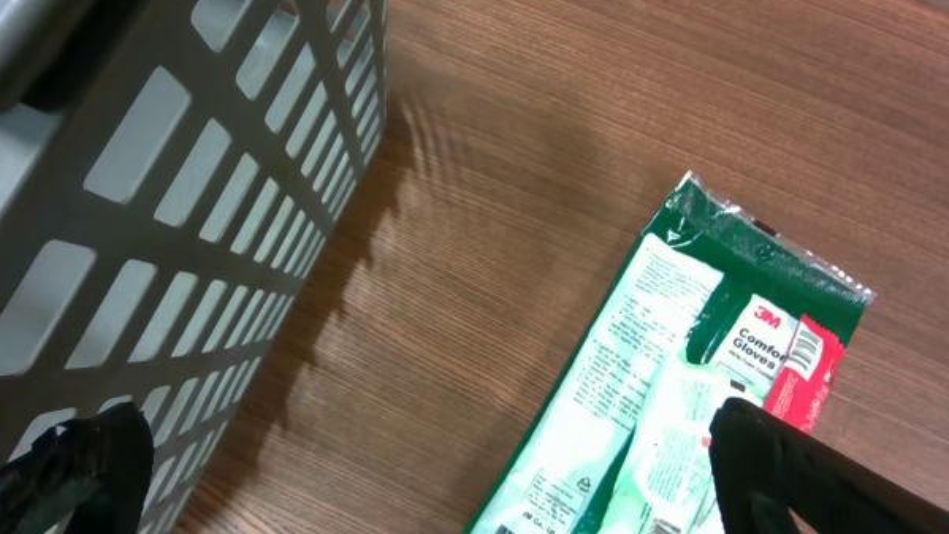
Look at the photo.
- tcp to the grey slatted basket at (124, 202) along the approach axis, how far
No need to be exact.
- 4 centimetres
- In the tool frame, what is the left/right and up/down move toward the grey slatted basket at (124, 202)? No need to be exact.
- left by 7 centimetres and up by 3 centimetres
